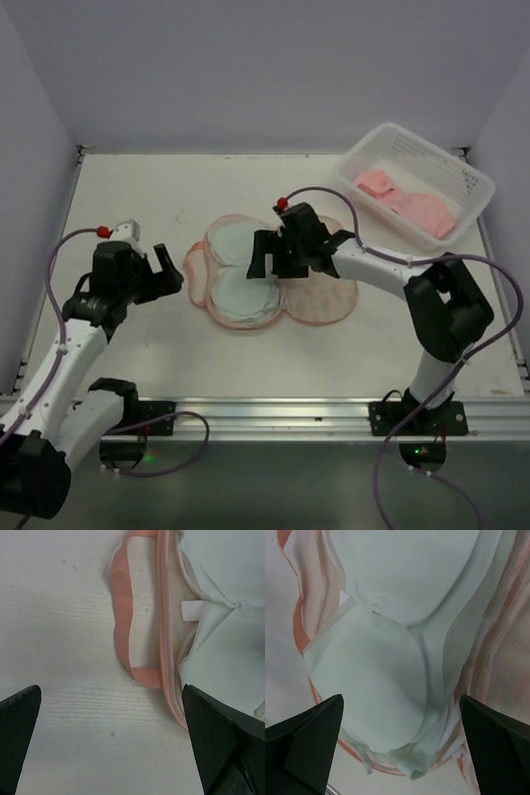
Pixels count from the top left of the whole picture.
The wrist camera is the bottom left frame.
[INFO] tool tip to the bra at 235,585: 0.206 m
